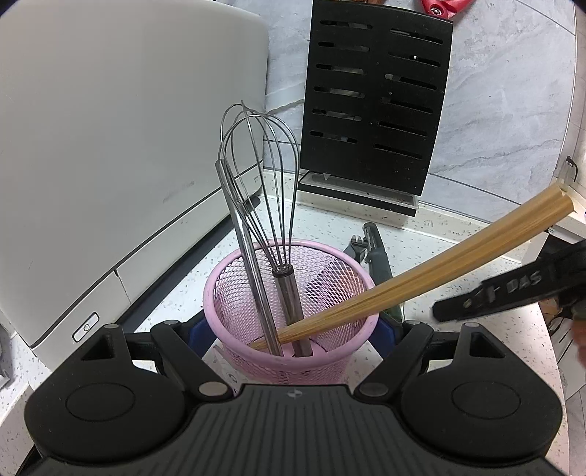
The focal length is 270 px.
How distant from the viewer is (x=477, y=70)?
0.23 meters

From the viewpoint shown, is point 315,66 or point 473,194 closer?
point 315,66

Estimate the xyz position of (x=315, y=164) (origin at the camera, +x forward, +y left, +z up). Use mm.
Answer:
(336, -29, 103)

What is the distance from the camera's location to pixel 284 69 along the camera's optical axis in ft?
1.05

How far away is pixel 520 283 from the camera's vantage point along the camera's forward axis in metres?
0.12

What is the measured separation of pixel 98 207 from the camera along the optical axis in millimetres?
152

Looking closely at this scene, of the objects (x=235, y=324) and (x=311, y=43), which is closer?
(x=235, y=324)

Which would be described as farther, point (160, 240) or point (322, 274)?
point (160, 240)

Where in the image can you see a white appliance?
(110, 165)

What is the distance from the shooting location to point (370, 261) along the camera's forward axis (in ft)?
0.96

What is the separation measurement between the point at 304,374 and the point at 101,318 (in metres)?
0.17

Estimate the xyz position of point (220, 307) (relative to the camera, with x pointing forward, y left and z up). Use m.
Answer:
(0.134, 0.037, -0.032)

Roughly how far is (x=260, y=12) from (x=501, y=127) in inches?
14.56

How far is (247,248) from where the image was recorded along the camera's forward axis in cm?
13.5

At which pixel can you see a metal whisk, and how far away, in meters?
[264, 176], 0.416 meters

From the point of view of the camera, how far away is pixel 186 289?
0.26 meters

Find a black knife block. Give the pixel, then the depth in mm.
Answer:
[374, 99], 266 mm

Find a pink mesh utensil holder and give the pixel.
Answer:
[329, 281]

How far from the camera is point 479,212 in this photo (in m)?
0.34

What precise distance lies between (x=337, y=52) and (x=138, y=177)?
0.25 metres

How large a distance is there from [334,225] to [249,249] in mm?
255
